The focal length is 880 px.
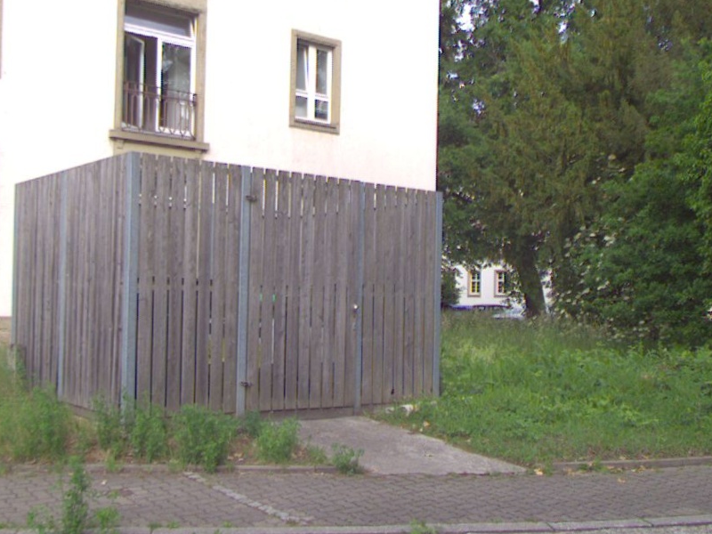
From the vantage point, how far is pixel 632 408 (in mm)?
9394

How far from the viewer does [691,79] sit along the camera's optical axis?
17618 millimetres

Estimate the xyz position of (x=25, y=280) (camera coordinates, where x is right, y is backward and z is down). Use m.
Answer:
(-3.95, -10.23, 0.15)

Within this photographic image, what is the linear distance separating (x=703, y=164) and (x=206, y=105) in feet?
33.4

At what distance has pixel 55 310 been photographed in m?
9.43

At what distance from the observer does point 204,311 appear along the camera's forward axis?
337 inches

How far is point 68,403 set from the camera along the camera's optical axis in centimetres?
865

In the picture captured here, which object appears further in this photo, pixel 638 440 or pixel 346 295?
pixel 346 295

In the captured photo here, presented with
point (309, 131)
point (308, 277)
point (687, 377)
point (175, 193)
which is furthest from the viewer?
point (309, 131)

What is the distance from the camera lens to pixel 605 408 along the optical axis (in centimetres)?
920

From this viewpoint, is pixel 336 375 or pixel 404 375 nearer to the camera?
pixel 336 375

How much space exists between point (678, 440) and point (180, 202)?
17.0ft

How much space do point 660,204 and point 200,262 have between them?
11.7m

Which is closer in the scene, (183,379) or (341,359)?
(183,379)

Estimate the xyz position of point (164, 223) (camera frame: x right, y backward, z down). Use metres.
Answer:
(-1.83, -8.28, -0.40)

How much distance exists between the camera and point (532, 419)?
869 cm

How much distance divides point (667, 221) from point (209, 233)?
11.6 metres

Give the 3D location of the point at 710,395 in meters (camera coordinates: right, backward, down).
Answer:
(3.60, -9.36, 1.28)

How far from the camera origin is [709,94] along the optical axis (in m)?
15.2

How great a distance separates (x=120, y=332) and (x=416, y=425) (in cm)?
318

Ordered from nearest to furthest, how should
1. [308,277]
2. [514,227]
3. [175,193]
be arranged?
[175,193] < [308,277] < [514,227]

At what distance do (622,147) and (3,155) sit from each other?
636 inches

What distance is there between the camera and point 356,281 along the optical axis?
9.77m
